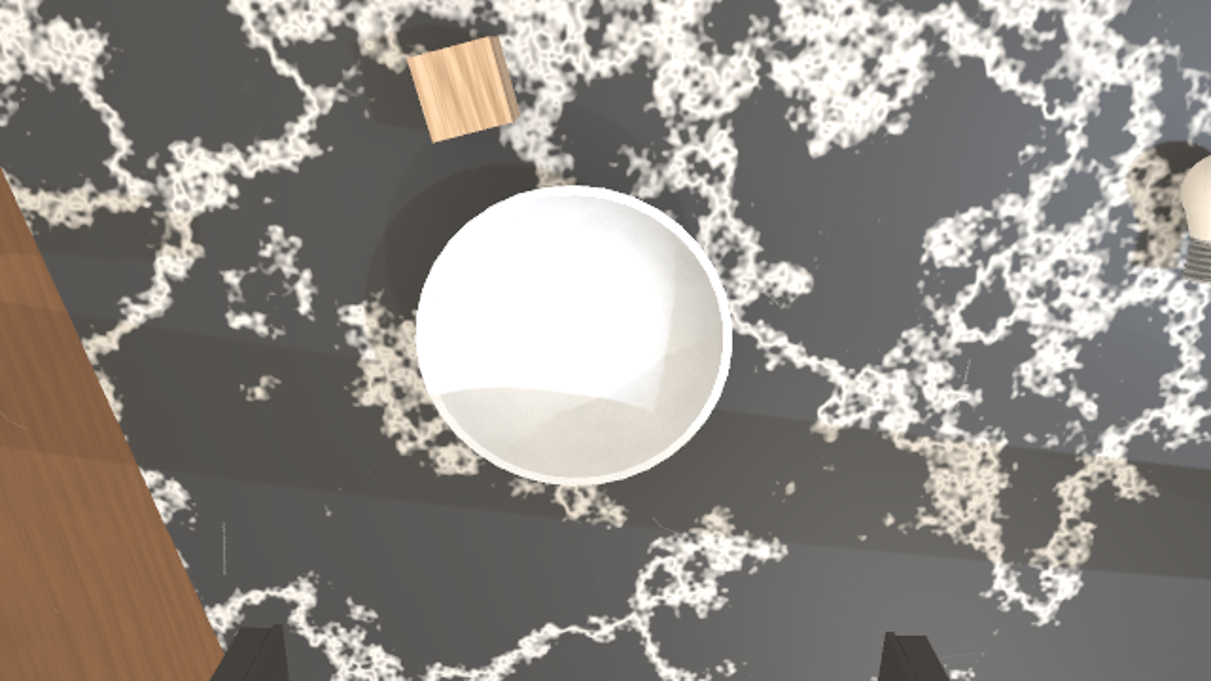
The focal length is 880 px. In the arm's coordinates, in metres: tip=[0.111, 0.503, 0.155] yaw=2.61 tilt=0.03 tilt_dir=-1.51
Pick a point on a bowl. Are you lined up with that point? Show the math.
Bowl: pixel (574, 335)
Where the gripper would land: (599, 304)
Error right in the picture ≈ -0.008 m
Error up in the picture ≈ -0.012 m
Picture right, in the arm's axes = (cos(yaw), sin(yaw)) = (cos(2.61), sin(2.61)) = (-0.862, 0.507)
Picture up, in the arm's axes = (-sin(yaw), cos(yaw)) = (-0.507, -0.862)
Move = error right × picture right + error up × picture up = -0.008 × (-0.862, 0.507) + (-0.012) × (-0.507, -0.862) = (0.013, 0.006) m
Target = tip + move = (0.111, 0.503) + (0.013, 0.006) = (0.124, 0.509) m
Distance to move = √(0.013² + 0.006²) = 0.014 m
Lined up (within 0.02 m)? 0.014 < 0.02, so yes
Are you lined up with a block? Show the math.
Block: pixel (464, 87)
Where the gripper would land: (599, 304)
Error right in the picture ≈ -0.041 m
Error up in the picture ≈ 0.072 m
Picture right, in the arm's axes = (cos(yaw), sin(yaw)) = (cos(2.61), sin(2.61)) = (-0.862, 0.507)
Picture up, in the arm's axes = (-sin(yaw), cos(yaw)) = (-0.507, -0.862)
Move = error right × picture right + error up × picture up = -0.041 × (-0.862, 0.507) + 0.072 × (-0.507, -0.862) = (-0.001, -0.083) m
Target = tip + move = (0.111, 0.503) + (-0.001, -0.083) = (0.110, 0.420) m
Distance to move = √((-0.001)² + (-0.083)²) = 0.083 m
Lined up (within 0.02 m)? 0.083 ≥ 0.02, so no
